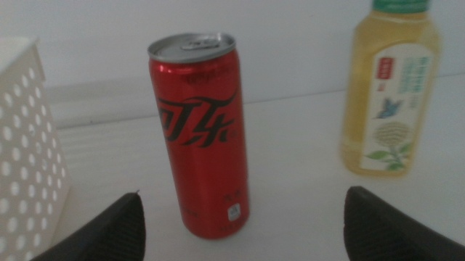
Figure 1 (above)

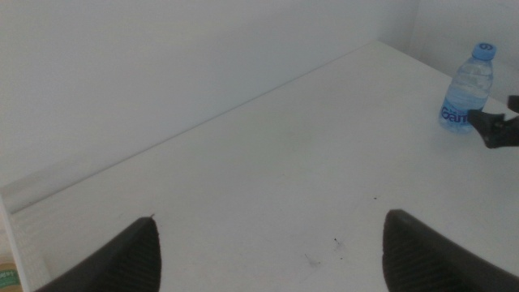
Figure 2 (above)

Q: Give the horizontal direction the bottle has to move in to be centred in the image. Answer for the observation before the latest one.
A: Left
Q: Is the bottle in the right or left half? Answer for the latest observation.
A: Right
